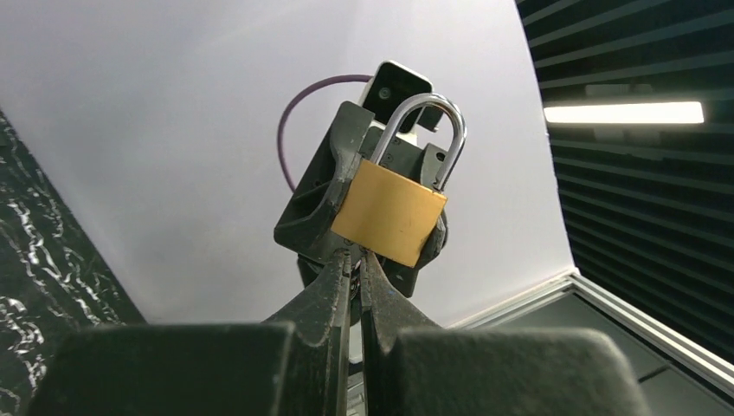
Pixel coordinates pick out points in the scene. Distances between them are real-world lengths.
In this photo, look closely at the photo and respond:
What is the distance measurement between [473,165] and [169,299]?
0.72 meters

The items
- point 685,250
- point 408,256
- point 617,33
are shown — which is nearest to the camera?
point 408,256

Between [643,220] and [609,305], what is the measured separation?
7.825ft

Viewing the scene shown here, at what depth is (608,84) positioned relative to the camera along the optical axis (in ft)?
7.66

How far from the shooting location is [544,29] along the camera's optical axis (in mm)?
2511

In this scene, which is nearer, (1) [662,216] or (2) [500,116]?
(2) [500,116]

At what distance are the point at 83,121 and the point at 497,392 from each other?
90.3 centimetres

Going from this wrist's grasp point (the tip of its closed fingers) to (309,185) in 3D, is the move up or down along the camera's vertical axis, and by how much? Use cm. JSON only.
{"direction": "up", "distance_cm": 3.3}

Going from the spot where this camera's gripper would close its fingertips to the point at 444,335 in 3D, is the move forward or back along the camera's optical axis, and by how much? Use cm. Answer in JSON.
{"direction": "back", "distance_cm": 11.6}

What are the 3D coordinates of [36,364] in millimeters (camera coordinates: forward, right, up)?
(532, -466, -220)

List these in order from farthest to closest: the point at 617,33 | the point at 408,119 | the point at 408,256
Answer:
1. the point at 617,33
2. the point at 408,119
3. the point at 408,256

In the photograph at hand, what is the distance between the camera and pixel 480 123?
2.543 ft

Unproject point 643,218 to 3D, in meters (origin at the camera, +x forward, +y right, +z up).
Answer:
(2.563, 1.963, -0.050)

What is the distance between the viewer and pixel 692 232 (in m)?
2.29

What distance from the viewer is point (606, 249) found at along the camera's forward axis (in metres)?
3.23

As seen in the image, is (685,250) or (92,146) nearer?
(92,146)

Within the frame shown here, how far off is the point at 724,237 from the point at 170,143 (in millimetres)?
2896

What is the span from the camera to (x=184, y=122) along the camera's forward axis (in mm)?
740

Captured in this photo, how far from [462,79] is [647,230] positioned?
2681 millimetres

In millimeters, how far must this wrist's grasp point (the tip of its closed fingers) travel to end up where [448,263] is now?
746

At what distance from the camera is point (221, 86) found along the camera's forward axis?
0.73 m

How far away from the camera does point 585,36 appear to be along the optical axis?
2.27 m

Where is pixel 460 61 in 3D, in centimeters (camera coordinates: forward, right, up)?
(74.3, 19.9, 29.8)

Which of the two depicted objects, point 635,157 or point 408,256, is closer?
point 408,256

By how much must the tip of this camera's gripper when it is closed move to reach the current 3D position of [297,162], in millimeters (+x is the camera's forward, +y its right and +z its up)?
(630, -129, 120)

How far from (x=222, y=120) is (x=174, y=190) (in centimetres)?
17.4

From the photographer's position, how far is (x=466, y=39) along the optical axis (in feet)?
2.40
